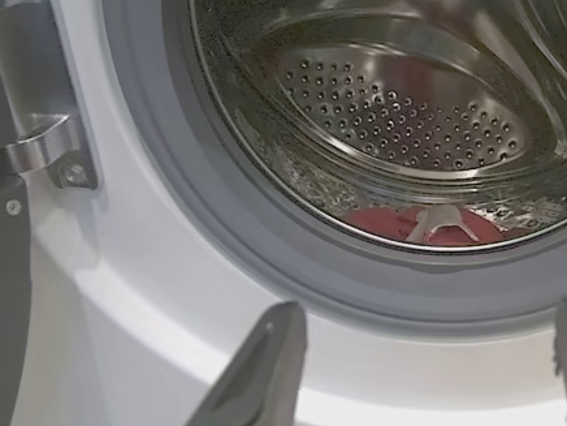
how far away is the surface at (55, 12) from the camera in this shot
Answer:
343 millimetres
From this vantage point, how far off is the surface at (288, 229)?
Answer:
403 millimetres
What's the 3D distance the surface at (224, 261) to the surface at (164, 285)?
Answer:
44 millimetres
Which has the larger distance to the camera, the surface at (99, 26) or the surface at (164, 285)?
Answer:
the surface at (164, 285)
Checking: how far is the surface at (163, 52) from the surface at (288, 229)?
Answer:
123 millimetres
